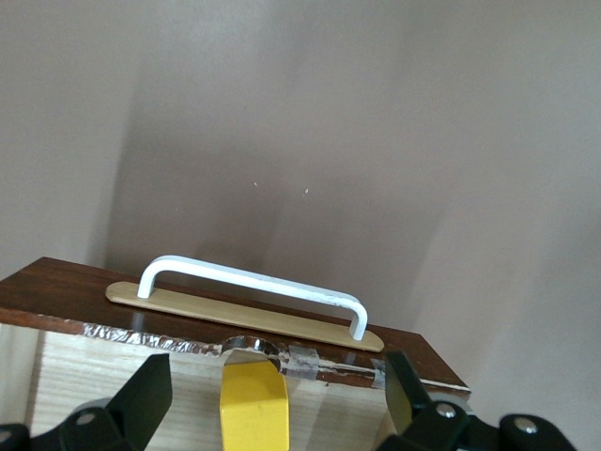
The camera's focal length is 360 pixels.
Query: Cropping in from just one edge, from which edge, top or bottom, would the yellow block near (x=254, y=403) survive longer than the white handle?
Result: top
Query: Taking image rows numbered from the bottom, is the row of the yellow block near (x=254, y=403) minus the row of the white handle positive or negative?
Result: negative
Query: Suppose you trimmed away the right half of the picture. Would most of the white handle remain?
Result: yes
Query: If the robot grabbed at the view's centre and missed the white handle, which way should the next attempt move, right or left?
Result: left
